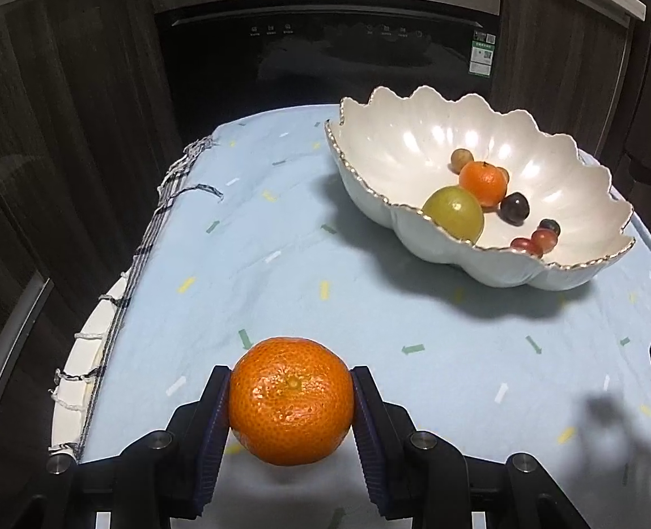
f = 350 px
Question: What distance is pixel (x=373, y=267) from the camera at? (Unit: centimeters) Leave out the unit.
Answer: 24.8

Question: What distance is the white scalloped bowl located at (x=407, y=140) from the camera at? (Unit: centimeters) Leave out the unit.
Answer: 34.6

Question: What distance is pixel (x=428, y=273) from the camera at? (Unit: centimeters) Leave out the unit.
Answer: 24.6

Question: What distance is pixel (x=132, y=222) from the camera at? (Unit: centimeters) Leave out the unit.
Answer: 52.0

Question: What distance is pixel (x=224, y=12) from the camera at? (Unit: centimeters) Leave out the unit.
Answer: 43.8

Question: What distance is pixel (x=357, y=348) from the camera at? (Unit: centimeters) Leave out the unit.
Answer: 20.2

